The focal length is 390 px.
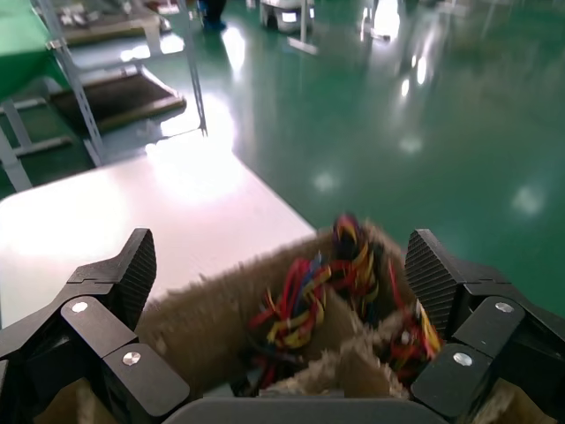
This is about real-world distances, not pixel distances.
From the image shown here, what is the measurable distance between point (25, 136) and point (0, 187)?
38.8 centimetres

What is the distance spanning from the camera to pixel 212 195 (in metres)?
0.893

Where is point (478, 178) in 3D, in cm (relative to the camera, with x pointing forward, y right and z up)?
(211.9, 103.9, 17.6)

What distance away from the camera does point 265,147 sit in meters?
2.423

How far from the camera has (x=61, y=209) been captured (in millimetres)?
867

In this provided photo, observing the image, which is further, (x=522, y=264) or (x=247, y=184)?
(x=522, y=264)

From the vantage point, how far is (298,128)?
2601 millimetres

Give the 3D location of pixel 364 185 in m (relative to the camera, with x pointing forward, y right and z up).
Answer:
(2.096, 0.431, 0.143)

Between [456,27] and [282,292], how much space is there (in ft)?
15.493

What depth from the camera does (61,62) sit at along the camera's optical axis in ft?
4.154

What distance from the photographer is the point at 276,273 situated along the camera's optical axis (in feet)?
1.187

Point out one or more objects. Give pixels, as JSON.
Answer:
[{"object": "wires", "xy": [303, 299]}]

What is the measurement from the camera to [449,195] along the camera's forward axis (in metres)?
2.014

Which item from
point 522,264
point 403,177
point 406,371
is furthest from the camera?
point 403,177

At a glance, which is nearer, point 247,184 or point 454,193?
point 247,184

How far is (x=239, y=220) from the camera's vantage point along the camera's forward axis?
0.823 meters

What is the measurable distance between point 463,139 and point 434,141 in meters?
0.185

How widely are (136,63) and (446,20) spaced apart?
403.3 centimetres
